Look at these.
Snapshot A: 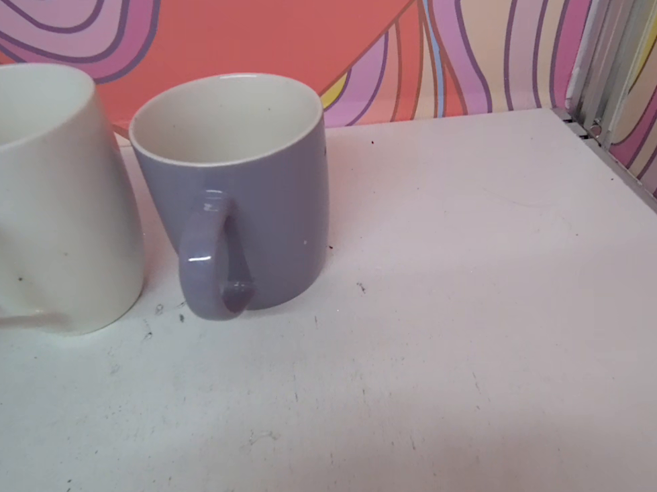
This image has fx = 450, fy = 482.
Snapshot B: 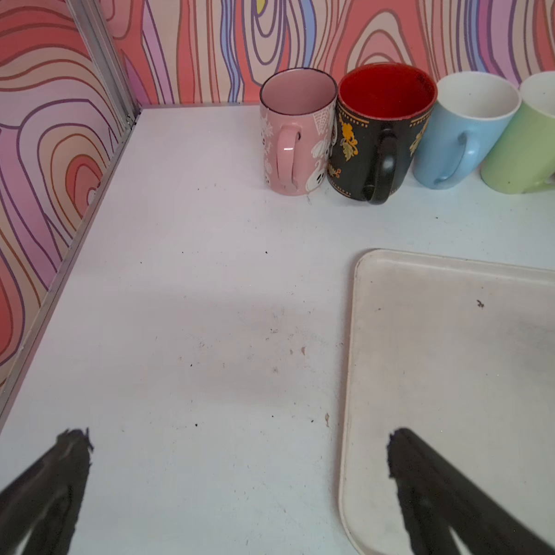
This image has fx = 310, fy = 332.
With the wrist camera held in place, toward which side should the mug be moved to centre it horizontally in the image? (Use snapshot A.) right
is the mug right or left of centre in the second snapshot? right
